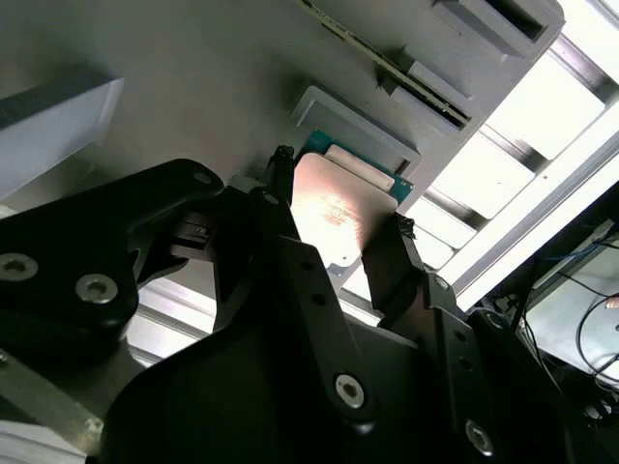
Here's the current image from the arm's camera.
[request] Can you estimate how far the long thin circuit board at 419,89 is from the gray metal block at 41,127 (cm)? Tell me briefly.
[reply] Somewhere around 12.7 cm.
